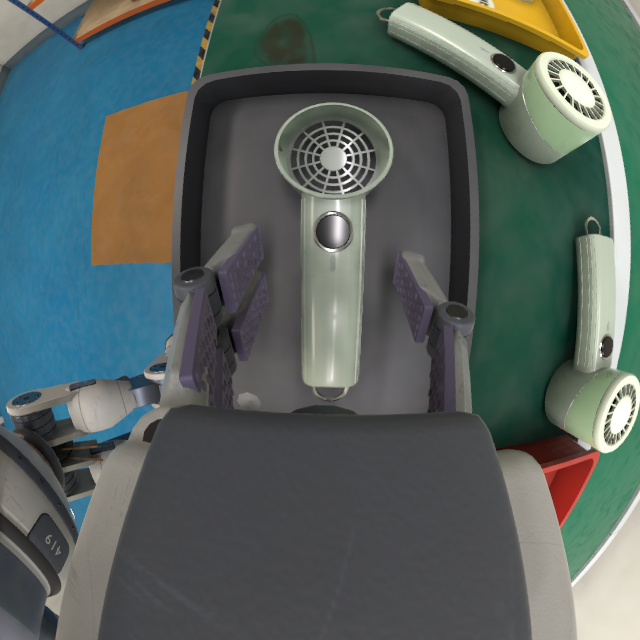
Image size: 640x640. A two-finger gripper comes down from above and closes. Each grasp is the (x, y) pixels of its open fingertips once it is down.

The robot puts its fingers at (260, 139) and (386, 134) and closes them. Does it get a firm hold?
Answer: No

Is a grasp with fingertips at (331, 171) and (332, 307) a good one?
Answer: No

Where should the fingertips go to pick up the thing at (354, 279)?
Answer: [[283, 239], [381, 244]]

